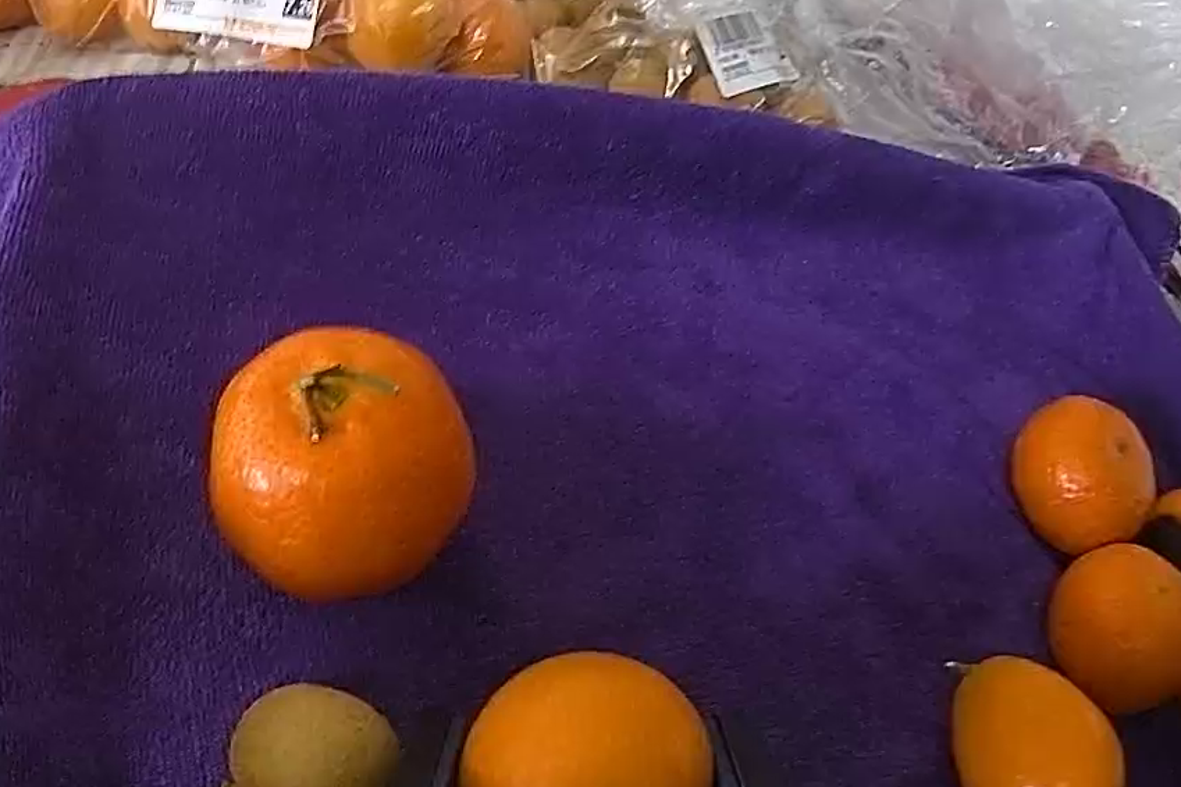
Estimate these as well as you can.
Give me the width of the big stemmed orange located at (340, 465), please. No need to be exact. Write numbers in words.
=> four centimetres
Is the big stemmed orange located at (340, 465) or is the purple towel located at (597, 330) the farther one from the camera?
=> the purple towel
